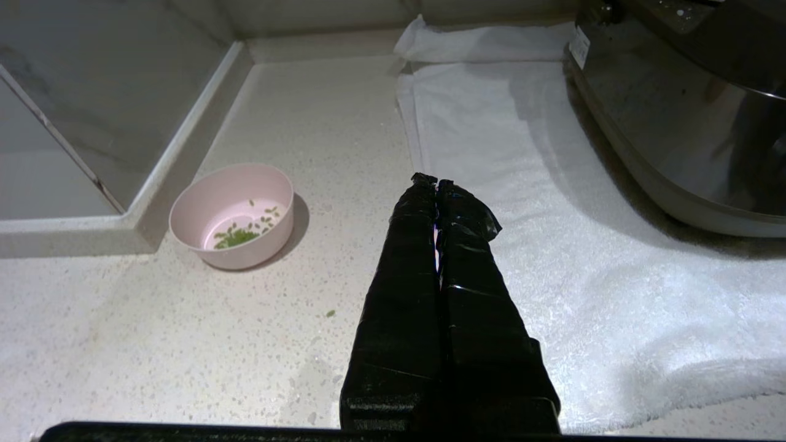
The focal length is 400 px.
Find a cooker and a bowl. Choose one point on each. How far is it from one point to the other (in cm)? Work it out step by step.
Cooker: pixel (675, 123), depth ≈ 30.0 cm
Bowl: pixel (232, 215), depth ≈ 43.0 cm
Offset across the image ≈ 39.4 cm
Depth offset = 43.0 − 30.0 = 13.0 cm
Distance = √(offset across the image² + depth offset²) = √(39.4² + 13.0²) = 41.5 cm
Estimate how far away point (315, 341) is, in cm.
33.1
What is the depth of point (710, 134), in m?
0.28
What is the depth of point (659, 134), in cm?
31.7
